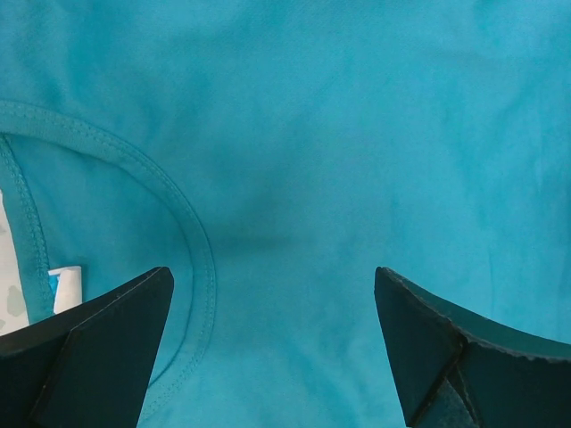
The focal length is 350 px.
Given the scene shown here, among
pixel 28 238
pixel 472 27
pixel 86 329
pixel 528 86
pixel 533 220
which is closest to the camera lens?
pixel 86 329

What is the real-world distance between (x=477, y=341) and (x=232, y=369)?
0.17 m

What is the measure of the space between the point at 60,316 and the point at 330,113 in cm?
15.3

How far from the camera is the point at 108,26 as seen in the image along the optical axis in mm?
158

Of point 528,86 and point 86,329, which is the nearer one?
point 86,329

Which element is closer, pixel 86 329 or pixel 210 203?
pixel 86 329

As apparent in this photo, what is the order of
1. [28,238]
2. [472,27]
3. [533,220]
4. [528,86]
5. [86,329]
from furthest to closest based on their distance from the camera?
1. [533,220]
2. [528,86]
3. [472,27]
4. [28,238]
5. [86,329]

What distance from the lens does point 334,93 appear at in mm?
187

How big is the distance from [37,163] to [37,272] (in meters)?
0.06

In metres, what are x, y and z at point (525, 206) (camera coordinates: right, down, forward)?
(0.166, -0.007, 0.244)

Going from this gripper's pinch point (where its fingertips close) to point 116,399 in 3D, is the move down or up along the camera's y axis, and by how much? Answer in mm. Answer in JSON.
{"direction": "down", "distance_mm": 28}

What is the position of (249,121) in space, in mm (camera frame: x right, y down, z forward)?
(-22, -50, 183)

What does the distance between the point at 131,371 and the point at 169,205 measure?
0.09 m

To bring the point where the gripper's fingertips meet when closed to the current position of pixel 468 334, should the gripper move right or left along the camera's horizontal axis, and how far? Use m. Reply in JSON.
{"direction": "right", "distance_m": 0.048}

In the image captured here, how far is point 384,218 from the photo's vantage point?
214 millimetres

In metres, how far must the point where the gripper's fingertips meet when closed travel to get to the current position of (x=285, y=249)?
0.06

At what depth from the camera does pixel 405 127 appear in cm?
20.4

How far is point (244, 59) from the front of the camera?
0.575 ft

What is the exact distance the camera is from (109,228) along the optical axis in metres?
0.18

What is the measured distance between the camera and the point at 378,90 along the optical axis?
0.19 metres

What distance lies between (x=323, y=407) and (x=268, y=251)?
0.12 metres

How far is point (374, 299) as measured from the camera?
22.6 centimetres

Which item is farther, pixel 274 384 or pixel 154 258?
pixel 274 384

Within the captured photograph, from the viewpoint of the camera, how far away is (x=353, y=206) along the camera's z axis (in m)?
0.21

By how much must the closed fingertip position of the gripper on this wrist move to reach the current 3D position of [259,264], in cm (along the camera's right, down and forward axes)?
(-1.1, 0.3, 5.5)

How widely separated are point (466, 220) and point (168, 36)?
21.0 centimetres

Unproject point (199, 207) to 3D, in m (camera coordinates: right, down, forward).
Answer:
(-0.050, -0.005, 0.188)
